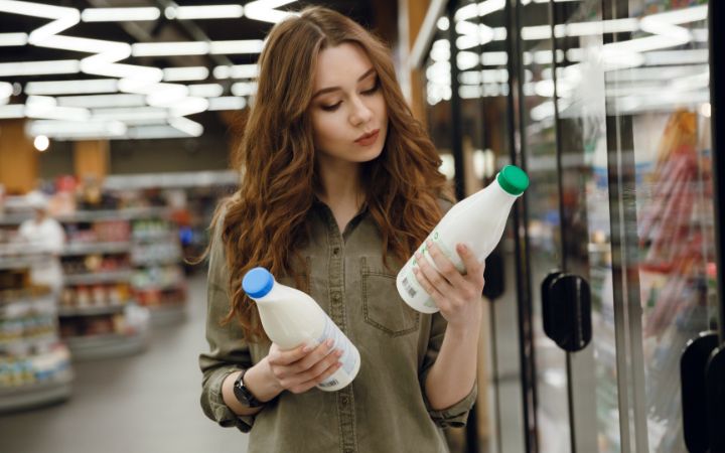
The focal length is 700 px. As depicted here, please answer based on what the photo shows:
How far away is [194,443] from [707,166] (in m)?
4.38

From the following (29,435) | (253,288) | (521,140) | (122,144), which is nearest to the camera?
(253,288)

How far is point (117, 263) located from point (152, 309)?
6.67 feet

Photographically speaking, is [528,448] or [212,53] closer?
[528,448]

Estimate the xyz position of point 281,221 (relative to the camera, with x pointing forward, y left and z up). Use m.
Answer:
(1.34, 0.16, 0.01)

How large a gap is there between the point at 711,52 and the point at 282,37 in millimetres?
742

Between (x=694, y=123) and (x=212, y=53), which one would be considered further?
(x=212, y=53)

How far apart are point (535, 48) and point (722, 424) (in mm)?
1557

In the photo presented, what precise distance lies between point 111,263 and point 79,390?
267cm

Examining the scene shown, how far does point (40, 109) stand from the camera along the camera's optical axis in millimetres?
13977

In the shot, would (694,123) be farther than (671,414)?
No

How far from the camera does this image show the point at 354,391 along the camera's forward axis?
132 cm

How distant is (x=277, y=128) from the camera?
1333mm

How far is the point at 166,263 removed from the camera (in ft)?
38.4

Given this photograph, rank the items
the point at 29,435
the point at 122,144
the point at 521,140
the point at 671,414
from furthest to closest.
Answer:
the point at 122,144 → the point at 29,435 → the point at 521,140 → the point at 671,414

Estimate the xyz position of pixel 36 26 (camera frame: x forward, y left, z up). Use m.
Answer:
(8.20, 3.82, 2.34)

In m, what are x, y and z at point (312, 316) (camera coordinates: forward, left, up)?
(1.10, 0.08, -0.14)

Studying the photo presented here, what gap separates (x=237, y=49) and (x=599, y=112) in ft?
27.8

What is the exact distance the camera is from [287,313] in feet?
3.55

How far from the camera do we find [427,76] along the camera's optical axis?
5.10 m

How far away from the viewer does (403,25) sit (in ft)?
22.4

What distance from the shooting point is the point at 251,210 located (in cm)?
139

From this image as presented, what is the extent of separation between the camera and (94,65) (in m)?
9.70
